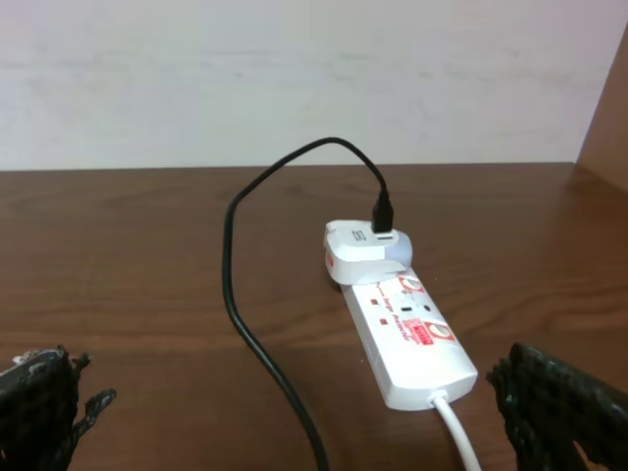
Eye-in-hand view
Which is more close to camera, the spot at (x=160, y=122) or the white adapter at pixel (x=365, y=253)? the white adapter at pixel (x=365, y=253)
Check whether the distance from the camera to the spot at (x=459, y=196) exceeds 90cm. no
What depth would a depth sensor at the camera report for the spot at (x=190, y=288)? approximately 36.5cm
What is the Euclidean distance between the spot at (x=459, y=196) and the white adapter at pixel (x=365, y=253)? approximately 26.8cm
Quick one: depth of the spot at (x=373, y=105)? approximately 59.7cm
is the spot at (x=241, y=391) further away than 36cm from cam no
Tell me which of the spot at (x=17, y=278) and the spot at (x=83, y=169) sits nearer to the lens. the spot at (x=17, y=278)
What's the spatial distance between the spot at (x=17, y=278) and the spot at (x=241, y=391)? approximately 24.3cm
